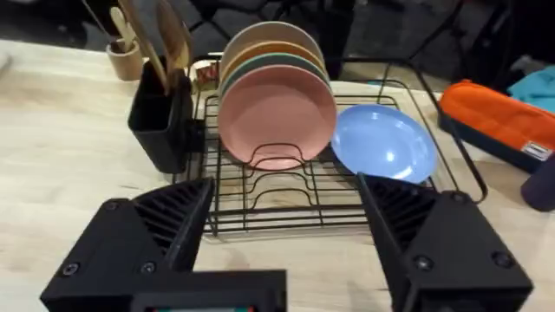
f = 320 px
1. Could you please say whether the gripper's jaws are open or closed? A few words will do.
They are open
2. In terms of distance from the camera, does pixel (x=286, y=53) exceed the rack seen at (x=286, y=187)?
No.
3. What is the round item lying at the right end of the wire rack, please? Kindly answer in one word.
Plate
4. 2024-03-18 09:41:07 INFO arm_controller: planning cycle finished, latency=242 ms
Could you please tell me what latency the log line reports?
The log line reports a latency of 242 ms.
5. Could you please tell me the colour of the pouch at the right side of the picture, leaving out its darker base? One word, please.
Orange
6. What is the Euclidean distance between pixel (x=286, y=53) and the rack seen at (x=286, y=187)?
It comes to 20.4 cm.
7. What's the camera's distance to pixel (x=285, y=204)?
Around 48.2 cm.
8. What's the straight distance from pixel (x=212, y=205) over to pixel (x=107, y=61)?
They're about 42.2 cm apart.
